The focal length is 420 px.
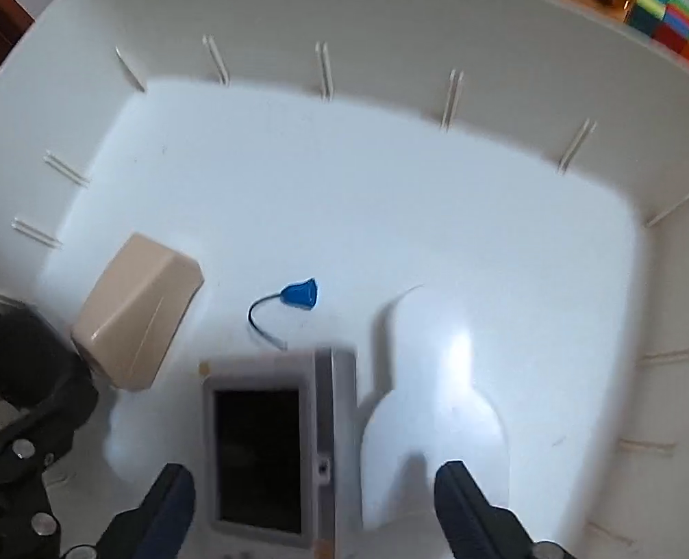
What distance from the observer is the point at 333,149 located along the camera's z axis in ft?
0.611

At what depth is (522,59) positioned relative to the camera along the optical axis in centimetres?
13.5

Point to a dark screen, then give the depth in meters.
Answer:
[275, 476], 0.124 meters

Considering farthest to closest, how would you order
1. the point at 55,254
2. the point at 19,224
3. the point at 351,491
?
the point at 55,254 → the point at 19,224 → the point at 351,491

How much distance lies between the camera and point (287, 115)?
0.636ft

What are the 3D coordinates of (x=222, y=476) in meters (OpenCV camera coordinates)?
(-0.041, 0.066, 0.127)

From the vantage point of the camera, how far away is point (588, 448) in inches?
5.60

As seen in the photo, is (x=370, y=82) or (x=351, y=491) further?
(x=370, y=82)

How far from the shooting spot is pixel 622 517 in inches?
4.57

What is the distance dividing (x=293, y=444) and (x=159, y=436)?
2.75 inches

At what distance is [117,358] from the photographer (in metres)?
0.137

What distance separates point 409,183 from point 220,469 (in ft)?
0.446

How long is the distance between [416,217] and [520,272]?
4.8 centimetres

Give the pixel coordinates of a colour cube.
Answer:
[672,24]

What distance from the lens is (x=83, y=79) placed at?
0.170 metres

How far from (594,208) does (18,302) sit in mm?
281

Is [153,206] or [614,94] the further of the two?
[153,206]

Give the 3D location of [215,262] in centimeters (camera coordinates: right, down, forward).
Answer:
(-5.5, -0.8, 17.6)

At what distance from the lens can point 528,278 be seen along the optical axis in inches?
6.44
